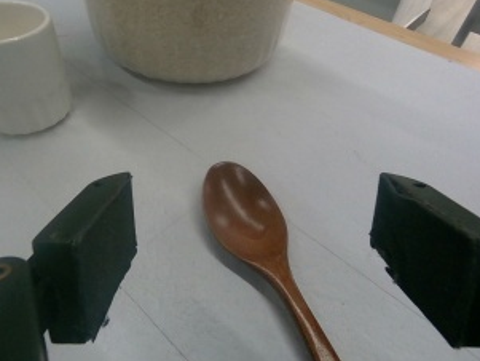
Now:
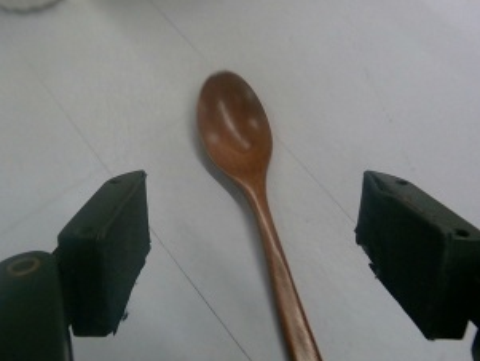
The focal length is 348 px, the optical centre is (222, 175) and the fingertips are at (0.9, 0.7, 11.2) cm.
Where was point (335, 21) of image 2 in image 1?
[315, 117]
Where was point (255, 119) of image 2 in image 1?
[264, 199]
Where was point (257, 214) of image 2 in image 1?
[286, 299]
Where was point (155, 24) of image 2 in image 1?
[150, 135]
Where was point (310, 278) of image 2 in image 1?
out of view
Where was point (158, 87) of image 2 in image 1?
[159, 186]
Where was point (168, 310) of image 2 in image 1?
out of view
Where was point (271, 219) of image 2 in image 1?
[305, 305]
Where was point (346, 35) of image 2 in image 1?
[329, 126]
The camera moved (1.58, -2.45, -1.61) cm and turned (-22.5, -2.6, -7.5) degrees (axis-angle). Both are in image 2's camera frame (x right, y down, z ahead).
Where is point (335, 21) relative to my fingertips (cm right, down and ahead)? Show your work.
In image 1: (315, 117)
Lens distortion: small
Corrected for the turn = (315, 117) rotated by (22.5, 2.6, 7.5) degrees = (366, -27)
Shift in y = -27 - 21 = -48 px
Pixels from centre = -27 - 175 = -202 px
Depth = (focal length · move down - pixels from centre · move ahead) / shift = (348 · (-2.45) - (-202) · (-1.61)) / (-48) = (-852.6 - 325.22) / (-48) = -1177.82 / (-48) = 24.5 cm
Right of the camera = (x - centre x) · depth / focal length = (335 - 222) · 24.5 / 348 = 8.0 cm
Down from the camera = (y - centre y) · depth / focal length = (21 - 175) · 24.5 / 348 = -10.8 cm
Offset = (right, down, depth) - fingertips = (8.0, -10.8, 24.5) - (0.9, 0.7, 11.2) = (7.1, -11.5, 13.3) cm
Between the fingers? no
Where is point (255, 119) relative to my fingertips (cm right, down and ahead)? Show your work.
In image 1: (264, 199)
Lens distortion: small
Corrected for the turn = (264, 199) rotated by (22.5, 2.6, 7.5) degrees = (288, 65)
Shift in y = 65 - 119 = -54 px
Pixels from centre = 65 - 175 = -110 px
Depth = (focal length · move down - pixels from centre · move ahead) / shift = (348 · (-2.45) - (-110) · (-1.61)) / (-54) = (-852.6 - 177.1) / (-54) = -1029.7 / (-54) = 19.1 cm
Right of the camera = (x - centre x) · depth / focal length = (255 - 222) · 19.1 / 348 = 1.8 cm
Down from the camera = (y - centre y) · depth / focal length = (119 - 175) · 19.1 / 348 = -3.1 cm
Offset = (right, down, depth) - fingertips = (1.8, -3.1, 19.1) - (0.9, 0.7, 11.2) = (0.9, -3.8, 7.9) cm
Between the fingers? no
